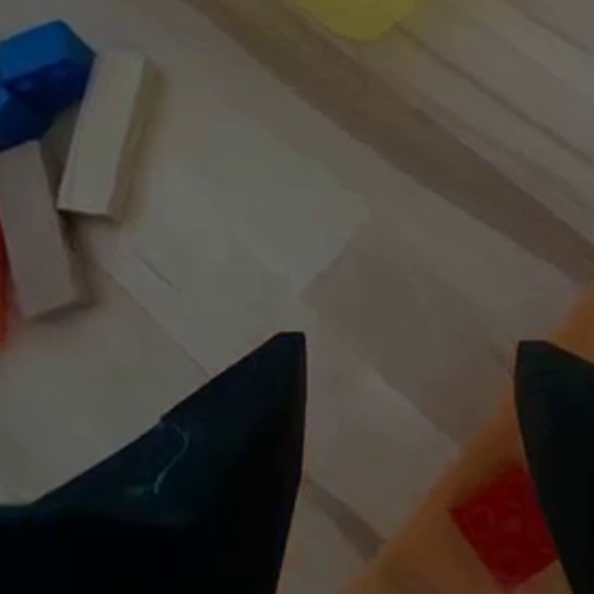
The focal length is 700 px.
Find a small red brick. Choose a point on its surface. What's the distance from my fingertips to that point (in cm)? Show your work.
Where the fingertips would meet: pixel (422, 360), depth ≈ 10.9 cm
Small red brick: pixel (502, 521), depth ≈ 23.8 cm
Forward = object depth - fingertip depth = 23.8 - 10.9 = 12.9 cm
Right of the fingertips ≈ 4.0 cm
Down from the fingertips ≈ 7.7 cm
Straight-line distance = √(forward² + right² + down²) = √(12.9² + 4.0² + 7.7²) = 15.5 cm
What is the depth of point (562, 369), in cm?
9.2
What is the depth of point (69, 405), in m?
0.290
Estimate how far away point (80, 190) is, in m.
0.295
